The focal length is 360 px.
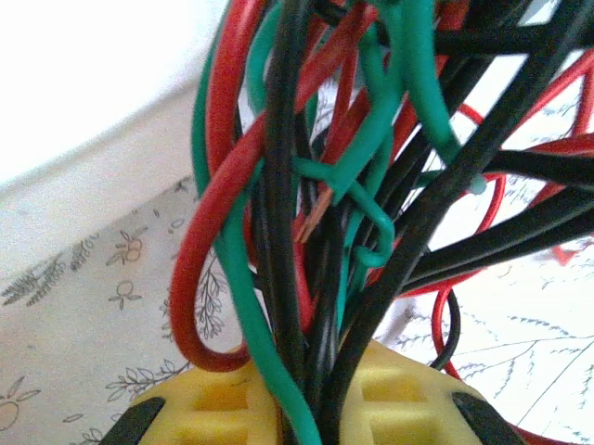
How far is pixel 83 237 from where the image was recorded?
5.41 inches

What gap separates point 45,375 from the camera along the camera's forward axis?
121 millimetres

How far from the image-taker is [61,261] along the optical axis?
13.4 cm

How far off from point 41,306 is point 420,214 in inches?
5.37

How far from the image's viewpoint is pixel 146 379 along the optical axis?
123 mm

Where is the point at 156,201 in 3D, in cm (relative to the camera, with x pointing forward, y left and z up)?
(14.5, 5.8, 0.9)

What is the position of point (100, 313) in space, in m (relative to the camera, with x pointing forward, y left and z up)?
(0.129, 0.072, -0.033)

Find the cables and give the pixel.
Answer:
[278, 185]

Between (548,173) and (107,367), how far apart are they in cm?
13.7

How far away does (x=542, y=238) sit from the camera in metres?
0.063

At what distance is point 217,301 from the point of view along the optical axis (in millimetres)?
133

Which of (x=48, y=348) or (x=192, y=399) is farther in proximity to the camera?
(x=48, y=348)

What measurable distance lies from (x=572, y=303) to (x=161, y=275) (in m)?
0.161

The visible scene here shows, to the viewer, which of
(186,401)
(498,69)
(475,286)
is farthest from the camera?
(498,69)

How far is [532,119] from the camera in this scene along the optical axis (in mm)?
173

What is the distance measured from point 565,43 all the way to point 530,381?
131 millimetres

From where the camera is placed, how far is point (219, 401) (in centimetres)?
7.2

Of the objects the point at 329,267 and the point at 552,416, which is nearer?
the point at 329,267
